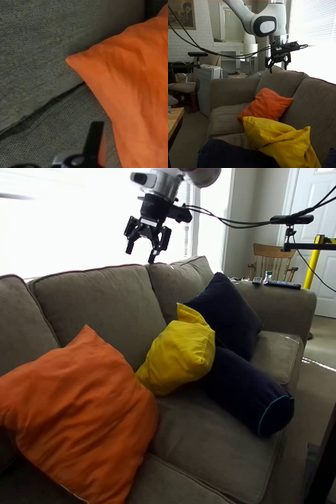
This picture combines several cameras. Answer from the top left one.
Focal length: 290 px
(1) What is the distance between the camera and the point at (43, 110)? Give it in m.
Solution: The point at (43, 110) sits about 0.491 m away.
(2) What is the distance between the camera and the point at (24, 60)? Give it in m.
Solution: The point at (24, 60) sits about 0.398 m away.
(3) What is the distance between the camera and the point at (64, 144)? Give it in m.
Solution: The point at (64, 144) sits about 0.488 m away.
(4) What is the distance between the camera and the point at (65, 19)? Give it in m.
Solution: The point at (65, 19) sits about 0.408 m away.
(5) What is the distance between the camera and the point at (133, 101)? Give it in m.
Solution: The point at (133, 101) sits about 0.436 m away.
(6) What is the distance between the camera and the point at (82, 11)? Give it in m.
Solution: The point at (82, 11) sits about 0.422 m away.
